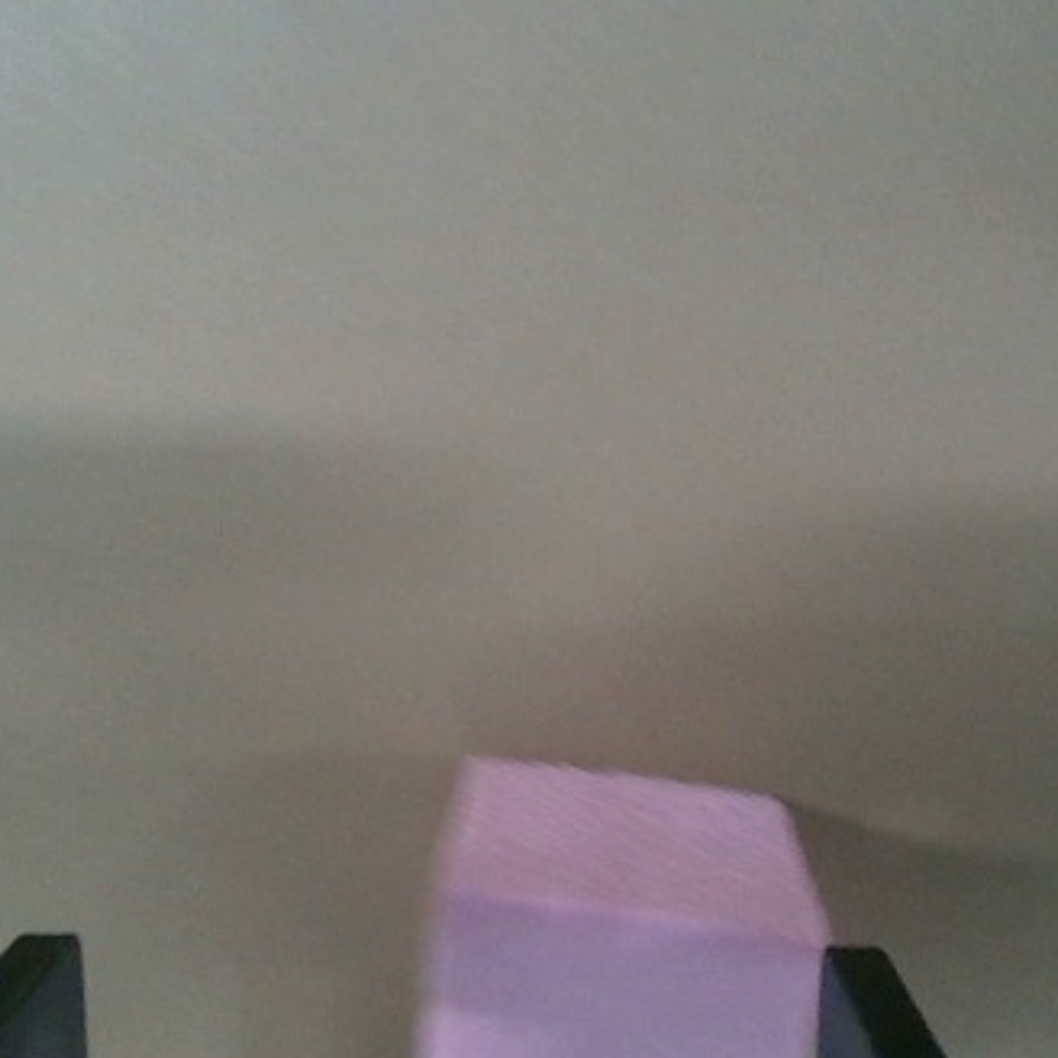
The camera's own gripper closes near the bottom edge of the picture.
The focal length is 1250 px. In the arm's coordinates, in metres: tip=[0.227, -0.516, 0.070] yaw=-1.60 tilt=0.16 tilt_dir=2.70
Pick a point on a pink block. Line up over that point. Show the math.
Pink block: at (627, 943)
Where the gripper would land: (474, 913)
Offset right in the picture ≈ 0.023 m
Offset up in the picture ≈ -0.005 m
Picture right, in the arm's axes = (cos(yaw), sin(yaw)) = (cos(-1.60), sin(-1.60)) = (-0.029, -1.000)
Picture up, in the arm's axes = (-sin(yaw), cos(yaw)) = (1.000, -0.029)
Move = offset right · picture right + offset up · picture up = 0.023 · (-0.029, -1.000) + (-0.005) · (1.000, -0.029) = (-0.006, -0.023) m
New position = tip + move = (0.227, -0.516) + (-0.006, -0.023) = (0.221, -0.539) m
Distance to move = √((-0.006)² + (-0.023)²) = 0.024 m
Lined up before the move (within 0.02 m)? 0.024 ≥ 0.02, so no
